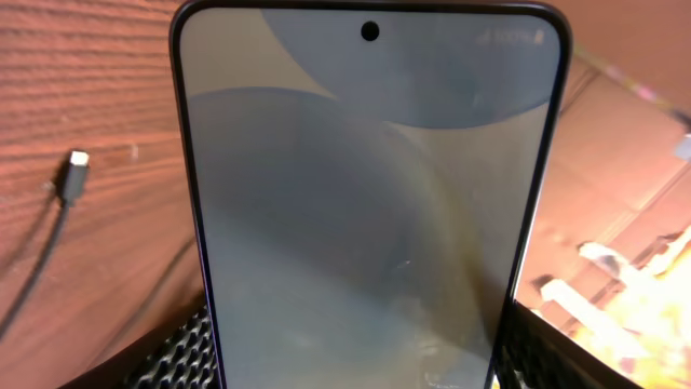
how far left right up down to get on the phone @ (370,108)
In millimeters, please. To aim the arm at the phone @ (370,108), jog it 6 mm right and 56 mm up.
